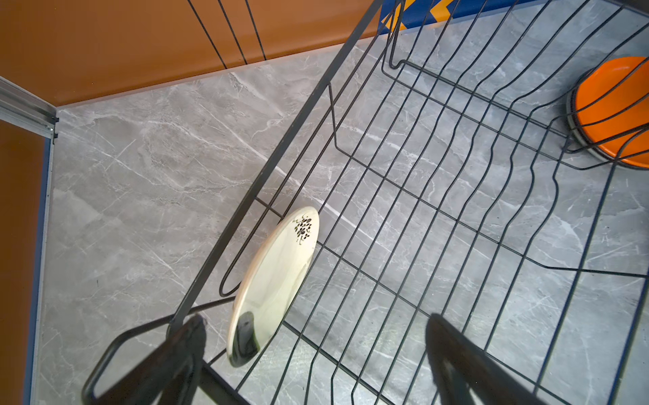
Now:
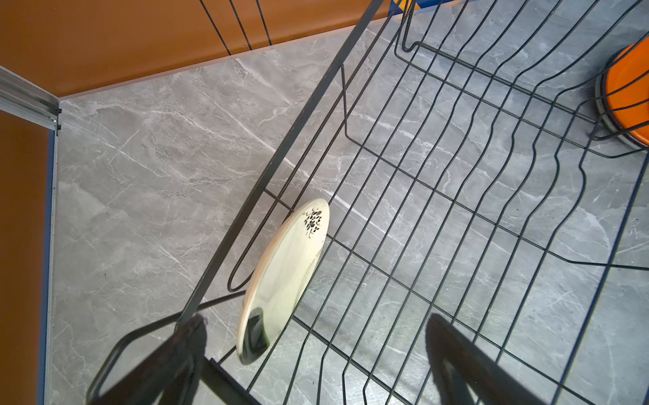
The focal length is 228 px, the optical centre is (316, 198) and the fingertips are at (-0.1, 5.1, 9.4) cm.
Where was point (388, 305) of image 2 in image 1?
[377, 310]
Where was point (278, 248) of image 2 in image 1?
[267, 252]
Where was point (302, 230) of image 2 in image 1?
[293, 237]
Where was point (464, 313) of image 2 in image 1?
[448, 317]
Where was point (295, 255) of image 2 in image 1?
[286, 261]
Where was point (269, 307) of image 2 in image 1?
[260, 312]
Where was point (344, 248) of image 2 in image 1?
[334, 255]
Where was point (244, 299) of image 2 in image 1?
[234, 303]
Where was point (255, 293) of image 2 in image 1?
[244, 297]
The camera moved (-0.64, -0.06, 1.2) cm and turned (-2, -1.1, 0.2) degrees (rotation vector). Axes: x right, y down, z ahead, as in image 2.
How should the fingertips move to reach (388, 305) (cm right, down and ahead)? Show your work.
Same point in image 1: (377, 310)
Lens distortion: small
With the camera's turn undone = (377, 310) rotated by (2, 1.1, -0.2) degrees = (381, 301)
Disparity in x = 381 − 388 = -7 px, too small to triangulate
Depth by eye ≈ 28.4 cm
Right of the camera ≈ 9.1 cm
Down from the camera ≈ 12.5 cm
Offset = (right, down, depth) − fingertips = (9.1, 12.5, 28.4) − (-0.1, 5.1, 9.4) = (9.2, 7.4, 19.0) cm
Would closing now pinch that exact spot? no
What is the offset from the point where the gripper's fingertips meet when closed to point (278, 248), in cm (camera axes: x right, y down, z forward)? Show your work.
Same point in image 1: (267, 252)
Lens distortion: small
With the camera's turn undone = (267, 252) rotated by (2, 1.1, -0.2) degrees = (272, 244)
Disparity in x = 272 − 278 = -6 px, too small to triangulate
Depth by eye ≈ 17.3 cm
Right of the camera ≈ -2.9 cm
Down from the camera ≈ 3.5 cm
Offset = (right, down, depth) − fingertips = (-2.9, 3.5, 17.3) − (-0.1, 5.1, 9.4) = (-2.8, -1.6, 7.9) cm
Would closing now pinch that exact spot? no
